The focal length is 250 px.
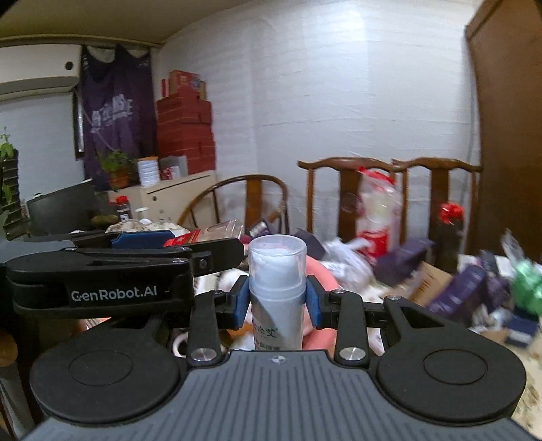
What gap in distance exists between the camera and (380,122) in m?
1.257

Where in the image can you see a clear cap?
(277, 291)

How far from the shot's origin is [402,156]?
1269mm

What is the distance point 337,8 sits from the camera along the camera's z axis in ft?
3.601

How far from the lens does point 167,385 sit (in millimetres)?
42

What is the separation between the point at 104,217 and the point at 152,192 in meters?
0.314

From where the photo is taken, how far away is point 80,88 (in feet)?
3.919

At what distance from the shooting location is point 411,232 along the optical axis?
53.14 inches

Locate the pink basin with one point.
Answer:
(318, 271)

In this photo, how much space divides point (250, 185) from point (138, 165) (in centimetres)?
72.7

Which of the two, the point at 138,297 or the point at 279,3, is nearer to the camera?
the point at 138,297

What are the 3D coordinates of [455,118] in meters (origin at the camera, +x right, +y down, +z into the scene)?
(0.991, -0.570, 1.095)

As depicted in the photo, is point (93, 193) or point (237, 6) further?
point (237, 6)

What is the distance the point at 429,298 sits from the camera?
1.015ft

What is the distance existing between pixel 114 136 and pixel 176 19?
3.355 ft

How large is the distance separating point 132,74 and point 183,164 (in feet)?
3.162

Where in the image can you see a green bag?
(526, 288)

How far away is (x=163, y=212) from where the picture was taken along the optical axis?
1.344 metres

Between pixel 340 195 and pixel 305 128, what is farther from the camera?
pixel 305 128

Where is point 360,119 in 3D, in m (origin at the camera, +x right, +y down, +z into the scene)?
(0.455, -0.556, 1.291)
